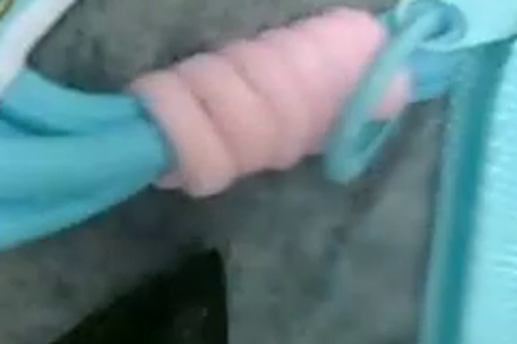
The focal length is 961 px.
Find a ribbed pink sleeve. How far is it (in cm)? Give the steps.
Location: (261, 101)
Endpoints: (248, 38), (293, 166)
Size in pixels = sqrt((293 - 248)^2 + (166 - 38)^2) = 136 px
Actual size ≈ 1.7 cm
Distance = focal length * actual size / size in pixels = 961 * 1.7 / 136 = 12.0 cm
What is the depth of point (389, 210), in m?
0.133
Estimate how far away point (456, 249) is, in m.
0.130
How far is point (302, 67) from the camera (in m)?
0.112
